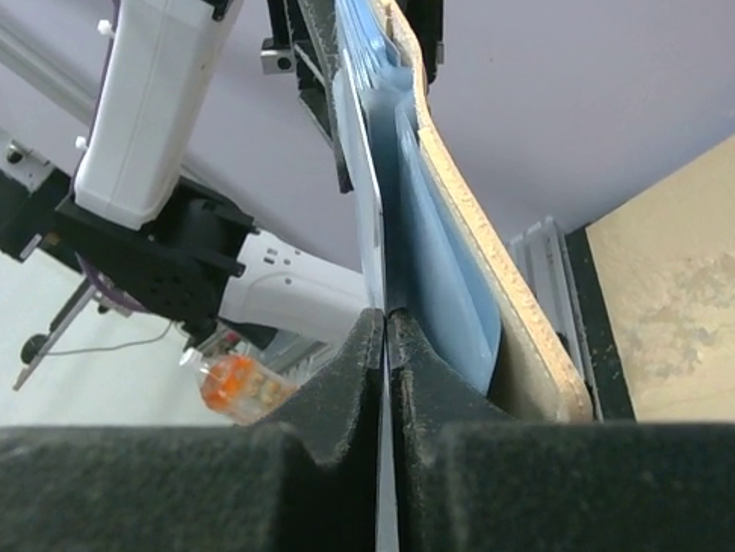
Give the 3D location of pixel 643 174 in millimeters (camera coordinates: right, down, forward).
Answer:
(328, -120, 687)

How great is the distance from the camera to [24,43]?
0.675 m

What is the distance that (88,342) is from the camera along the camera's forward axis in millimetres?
2791

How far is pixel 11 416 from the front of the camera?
2465mm

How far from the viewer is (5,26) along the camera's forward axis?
666 mm

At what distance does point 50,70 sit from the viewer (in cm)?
68.2

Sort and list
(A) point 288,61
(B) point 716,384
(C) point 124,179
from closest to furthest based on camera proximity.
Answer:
(A) point 288,61 < (C) point 124,179 < (B) point 716,384

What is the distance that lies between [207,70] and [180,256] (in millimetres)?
138

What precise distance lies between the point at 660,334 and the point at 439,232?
0.492 m

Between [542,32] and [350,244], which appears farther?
[350,244]

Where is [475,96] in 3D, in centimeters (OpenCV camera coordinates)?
(12.2, -20.3, 65.9)

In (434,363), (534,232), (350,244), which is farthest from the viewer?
(350,244)

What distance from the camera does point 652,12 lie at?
0.569 metres

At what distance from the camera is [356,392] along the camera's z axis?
9.1 centimetres

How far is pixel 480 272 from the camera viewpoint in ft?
0.345

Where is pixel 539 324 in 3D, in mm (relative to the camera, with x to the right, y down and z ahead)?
(28, 8, 94)

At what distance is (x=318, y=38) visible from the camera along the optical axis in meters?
0.201

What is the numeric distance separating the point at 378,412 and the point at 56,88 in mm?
736

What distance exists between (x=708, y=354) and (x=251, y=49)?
544 millimetres

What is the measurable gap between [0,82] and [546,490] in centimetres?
106.0

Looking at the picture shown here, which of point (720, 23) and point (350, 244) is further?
point (350, 244)

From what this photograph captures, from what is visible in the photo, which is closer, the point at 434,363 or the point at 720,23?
the point at 434,363

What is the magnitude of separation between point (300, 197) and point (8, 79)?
48.4 centimetres
